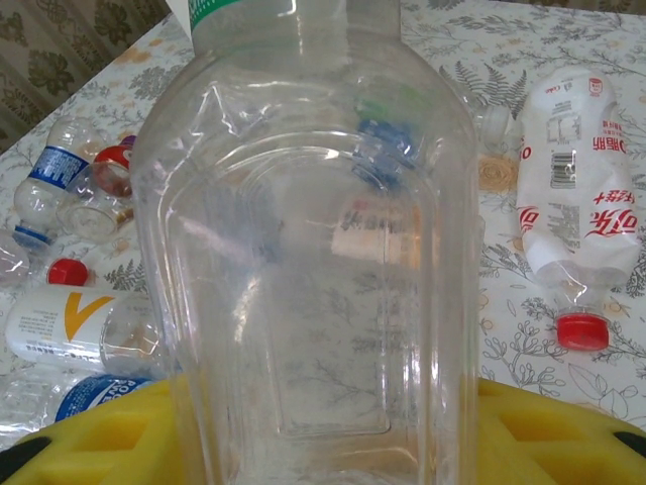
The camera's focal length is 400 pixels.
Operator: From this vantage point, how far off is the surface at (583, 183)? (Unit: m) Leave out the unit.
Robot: 0.307
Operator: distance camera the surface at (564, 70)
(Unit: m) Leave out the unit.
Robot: 0.329
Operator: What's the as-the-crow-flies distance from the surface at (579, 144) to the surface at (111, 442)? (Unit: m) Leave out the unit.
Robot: 0.362
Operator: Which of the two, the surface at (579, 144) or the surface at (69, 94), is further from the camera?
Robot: surface at (69, 94)
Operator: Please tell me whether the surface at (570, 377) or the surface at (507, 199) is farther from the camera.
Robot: surface at (507, 199)
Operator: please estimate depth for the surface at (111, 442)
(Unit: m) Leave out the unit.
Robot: 0.069
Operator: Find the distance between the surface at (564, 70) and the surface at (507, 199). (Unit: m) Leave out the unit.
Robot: 0.117
